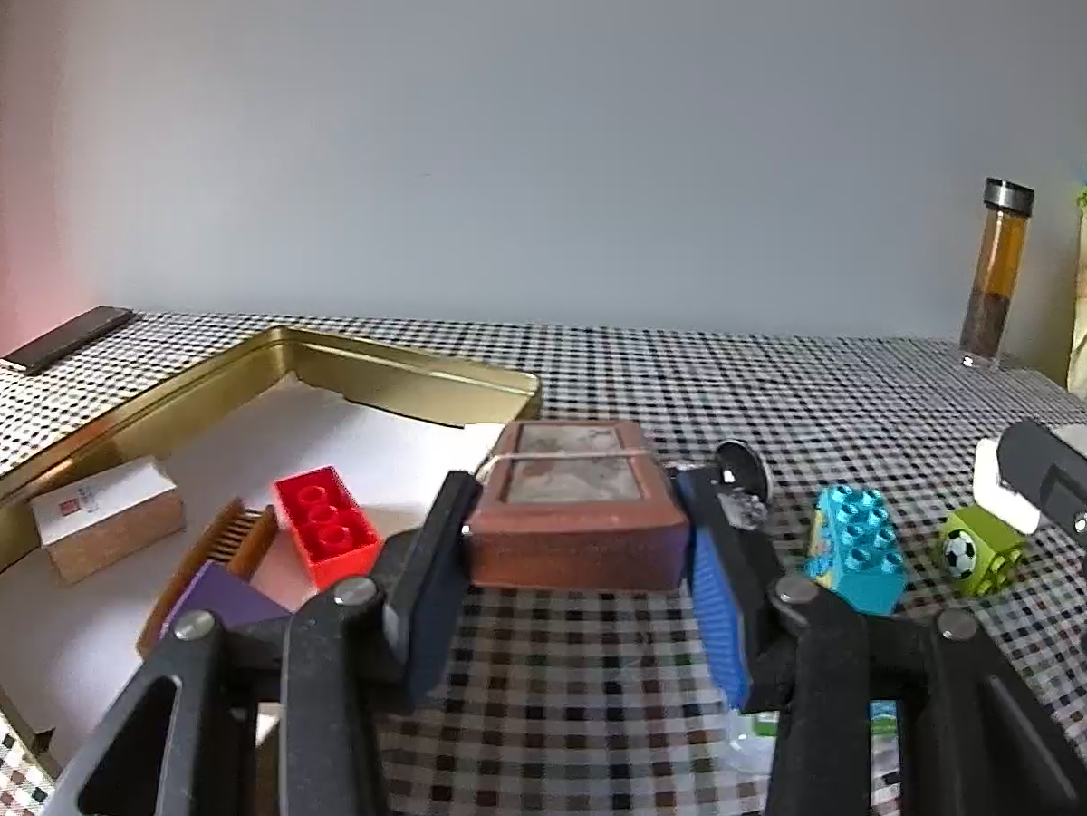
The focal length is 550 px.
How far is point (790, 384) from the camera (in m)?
0.43
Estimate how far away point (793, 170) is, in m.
0.49
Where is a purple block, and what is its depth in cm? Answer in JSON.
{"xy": [211, 589], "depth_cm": 14.1}
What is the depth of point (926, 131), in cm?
48.4
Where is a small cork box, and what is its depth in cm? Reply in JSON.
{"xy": [579, 508], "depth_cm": 10.0}
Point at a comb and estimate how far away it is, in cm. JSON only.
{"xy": [236, 540], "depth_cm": 19.2}
